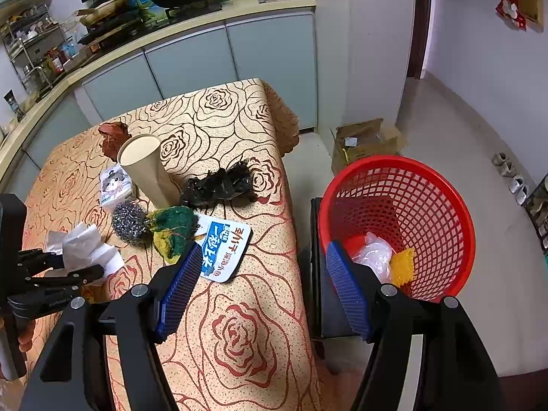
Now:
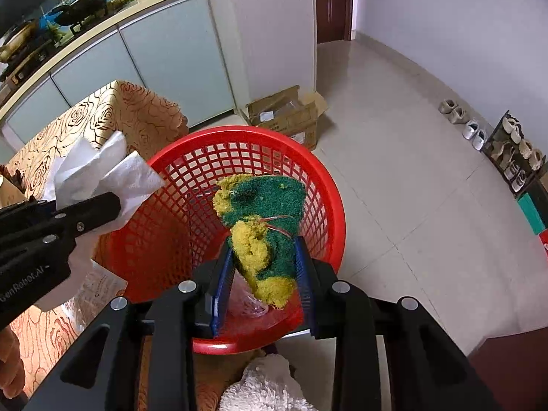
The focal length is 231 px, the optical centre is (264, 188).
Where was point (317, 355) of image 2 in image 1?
[358, 368]
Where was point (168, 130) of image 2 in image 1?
[284, 137]
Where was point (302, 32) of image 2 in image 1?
[396, 72]
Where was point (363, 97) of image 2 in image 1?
[430, 139]
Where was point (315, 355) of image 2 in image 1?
[356, 369]
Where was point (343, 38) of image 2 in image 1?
[414, 76]
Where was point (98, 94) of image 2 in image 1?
[240, 86]
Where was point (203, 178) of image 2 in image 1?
[367, 192]
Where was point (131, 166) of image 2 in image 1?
moved
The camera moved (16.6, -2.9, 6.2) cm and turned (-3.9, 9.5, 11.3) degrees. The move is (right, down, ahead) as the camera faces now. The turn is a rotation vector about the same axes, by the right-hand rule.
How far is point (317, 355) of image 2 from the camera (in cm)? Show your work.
In image 1: (358, 368)
Lens distortion: too large to triangulate
Depth by eye ≈ 60.2 cm
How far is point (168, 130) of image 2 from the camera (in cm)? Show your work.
In image 1: (284, 137)
Lens distortion: too large to triangulate
Depth by eye ≈ 52.7 cm
